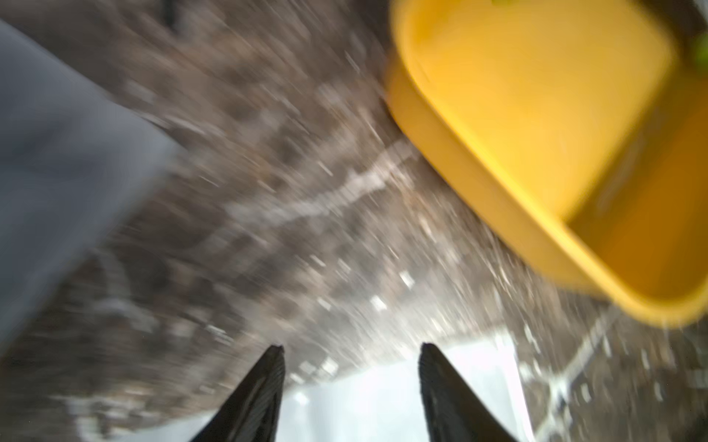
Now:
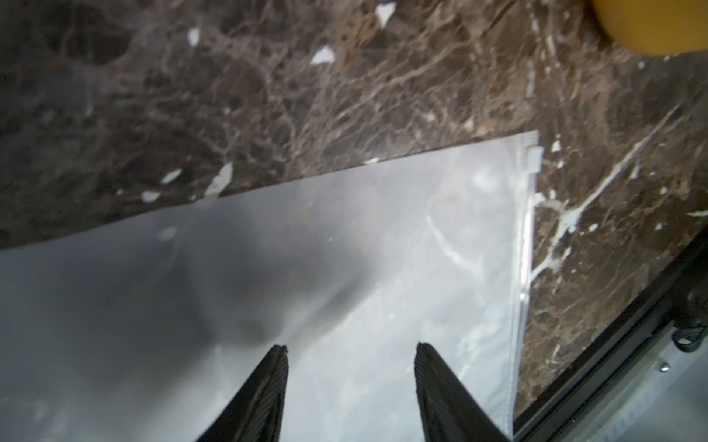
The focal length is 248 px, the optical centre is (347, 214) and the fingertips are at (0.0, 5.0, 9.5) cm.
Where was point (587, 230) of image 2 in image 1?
[582, 400]
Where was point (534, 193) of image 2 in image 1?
[520, 368]
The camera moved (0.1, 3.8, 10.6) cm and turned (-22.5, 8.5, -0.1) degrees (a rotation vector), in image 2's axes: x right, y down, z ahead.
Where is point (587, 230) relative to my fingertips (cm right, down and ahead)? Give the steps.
Match in image 1: (582, 400)
Lens distortion: small
Corrected for the turn = (582, 400) rotated by (22.5, -8.5, 0.1) degrees = (490, 267)
Disparity in x = 490 - 587 = -97 px
Pixels from centre = 490 - 347 = 143 px
Depth = (focal length · move right - pixels from centre · move ahead) / disparity = (248 · 0.1 - 143 · 10.6) / (-97) = (24.8 - 1515.8) / (-97) = -1491 / (-97) = 15.4 cm
Right of the camera = (x - centre x) · depth / focal length = (587 - 347) · 15.4 / 248 = 14.9 cm
Down from the camera = (y - centre y) · depth / focal length = (230 - 214) · 15.4 / 248 = 1.0 cm
Offset = (right, down, depth) - fingertips = (14.9, 1.0, 15.4) - (0.0, 5.0, 9.5) = (14.9, -4.0, 5.9) cm
Between the fingers? no
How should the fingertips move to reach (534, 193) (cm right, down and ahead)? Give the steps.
Match in image 1: (520, 368)
Lens distortion: small
Corrected for the turn = (520, 368) rotated by (22.5, -8.5, 0.1) degrees = (452, 248)
Disparity in x = 452 - 534 = -82 px
Pixels from centre = 452 - 347 = 105 px
Depth = (focal length · move right - pixels from centre · move ahead) / disparity = (248 · 0.1 - 105 · 10.6) / (-82) = (24.8 - 1113) / (-82) = -1088.2 / (-82) = 13.3 cm
Right of the camera = (x - centre x) · depth / focal length = (534 - 347) · 13.3 / 248 = 10.0 cm
Down from the camera = (y - centre y) · depth / focal length = (193 - 214) · 13.3 / 248 = -1.1 cm
Offset = (right, down, depth) - fingertips = (10.0, -1.1, 13.3) - (0.0, 5.0, 9.5) = (10.0, -6.1, 3.8) cm
Between the fingers? no
